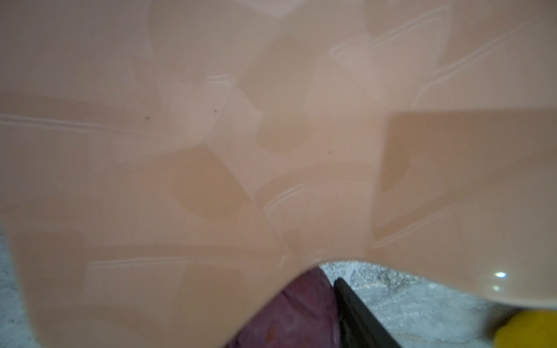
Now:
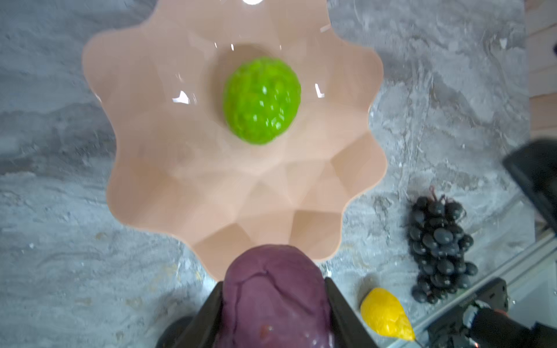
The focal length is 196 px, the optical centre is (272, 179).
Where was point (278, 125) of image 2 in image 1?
out of view
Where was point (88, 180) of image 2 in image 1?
out of view
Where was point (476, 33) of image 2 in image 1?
out of view
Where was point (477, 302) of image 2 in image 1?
out of view
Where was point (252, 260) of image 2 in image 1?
moved
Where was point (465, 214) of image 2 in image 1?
out of view
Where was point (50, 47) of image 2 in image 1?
out of view
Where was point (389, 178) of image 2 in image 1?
out of view
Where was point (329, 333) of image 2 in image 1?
on the gripper
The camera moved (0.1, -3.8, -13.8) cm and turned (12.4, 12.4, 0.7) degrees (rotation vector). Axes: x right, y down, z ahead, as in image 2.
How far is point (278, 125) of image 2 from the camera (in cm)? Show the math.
Same point in image 1: out of view, so can't triangulate
Depth ≈ 16.9 cm
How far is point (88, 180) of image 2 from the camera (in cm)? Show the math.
Same point in image 1: out of view, so can't triangulate
Depth ≈ 18.5 cm
